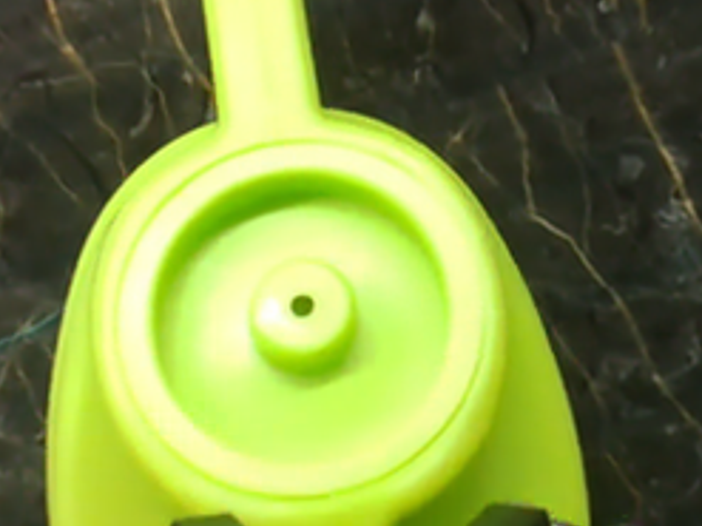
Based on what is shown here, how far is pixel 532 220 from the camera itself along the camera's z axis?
41.4 cm

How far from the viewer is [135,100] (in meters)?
0.402

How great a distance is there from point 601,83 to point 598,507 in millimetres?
137

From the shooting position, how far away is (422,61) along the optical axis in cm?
41.0

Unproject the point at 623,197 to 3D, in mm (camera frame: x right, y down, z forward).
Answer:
(89, -21, 416)

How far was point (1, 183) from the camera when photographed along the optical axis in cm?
40.0

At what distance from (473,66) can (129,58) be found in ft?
0.360

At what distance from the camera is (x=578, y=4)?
413 millimetres

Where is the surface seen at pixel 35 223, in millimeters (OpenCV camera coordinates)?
(-98, -13, 401)

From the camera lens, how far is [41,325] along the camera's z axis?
15.85 inches

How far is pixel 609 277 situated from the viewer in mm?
417

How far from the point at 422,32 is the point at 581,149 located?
64 millimetres

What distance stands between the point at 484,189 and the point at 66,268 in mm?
134

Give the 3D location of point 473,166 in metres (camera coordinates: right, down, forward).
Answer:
(0.040, -0.031, 0.412)

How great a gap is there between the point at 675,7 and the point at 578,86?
42 mm

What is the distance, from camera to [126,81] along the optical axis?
1.319ft

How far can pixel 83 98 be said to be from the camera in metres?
0.401
